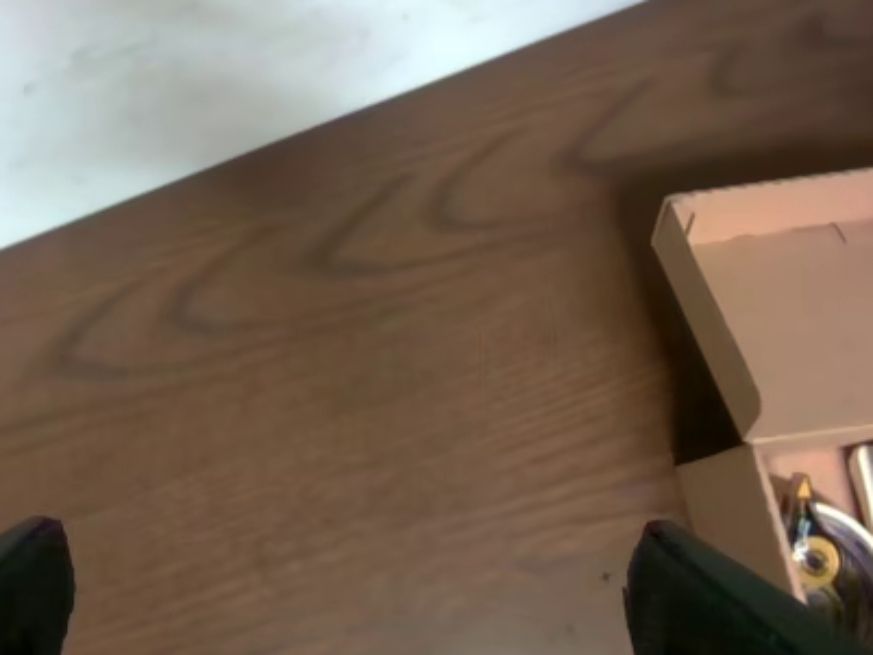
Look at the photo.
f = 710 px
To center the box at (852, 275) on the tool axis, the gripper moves 29.9 centimeters right and 9.1 centimeters down.
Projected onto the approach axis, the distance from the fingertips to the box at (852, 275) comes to 30.8 centimeters.
